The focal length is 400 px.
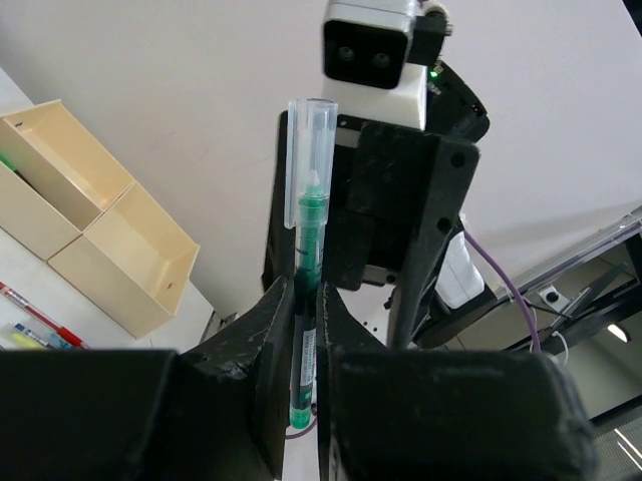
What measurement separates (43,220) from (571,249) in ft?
3.191

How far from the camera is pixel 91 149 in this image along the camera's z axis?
0.665m

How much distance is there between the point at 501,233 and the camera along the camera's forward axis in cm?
84.3

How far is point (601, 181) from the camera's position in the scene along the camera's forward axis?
2.645ft

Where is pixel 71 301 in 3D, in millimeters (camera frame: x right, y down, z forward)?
(-331, 76, 517)

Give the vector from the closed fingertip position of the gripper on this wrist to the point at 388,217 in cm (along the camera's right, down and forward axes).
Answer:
(4.4, -3.1, 7.1)

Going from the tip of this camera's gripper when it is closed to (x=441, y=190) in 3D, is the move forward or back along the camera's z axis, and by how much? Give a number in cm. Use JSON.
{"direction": "forward", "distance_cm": 4.3}

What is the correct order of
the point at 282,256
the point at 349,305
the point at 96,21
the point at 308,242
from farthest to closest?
the point at 349,305, the point at 96,21, the point at 282,256, the point at 308,242

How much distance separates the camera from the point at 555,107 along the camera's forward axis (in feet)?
2.463

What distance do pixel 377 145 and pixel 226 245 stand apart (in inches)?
26.89

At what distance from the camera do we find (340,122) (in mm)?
215

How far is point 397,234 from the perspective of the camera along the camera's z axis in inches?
8.98

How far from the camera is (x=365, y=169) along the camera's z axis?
211mm

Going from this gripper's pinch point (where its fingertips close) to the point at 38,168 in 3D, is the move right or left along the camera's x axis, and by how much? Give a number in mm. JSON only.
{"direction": "left", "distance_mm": 375}

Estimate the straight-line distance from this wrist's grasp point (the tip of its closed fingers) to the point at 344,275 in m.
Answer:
0.089

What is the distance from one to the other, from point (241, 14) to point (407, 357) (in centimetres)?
79.4

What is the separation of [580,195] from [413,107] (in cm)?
78.1

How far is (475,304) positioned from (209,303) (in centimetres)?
55.0

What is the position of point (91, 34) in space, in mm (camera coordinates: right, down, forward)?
(-411, -376, 698)

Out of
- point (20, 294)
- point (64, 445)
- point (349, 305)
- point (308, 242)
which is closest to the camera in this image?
point (64, 445)

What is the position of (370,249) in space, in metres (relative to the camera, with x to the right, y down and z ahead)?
(0.029, 0.003, 0.233)

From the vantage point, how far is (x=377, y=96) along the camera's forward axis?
21.1cm

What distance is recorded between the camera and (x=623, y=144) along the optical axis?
78.0cm

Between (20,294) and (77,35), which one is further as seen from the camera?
(77,35)

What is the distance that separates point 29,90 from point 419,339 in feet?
2.687
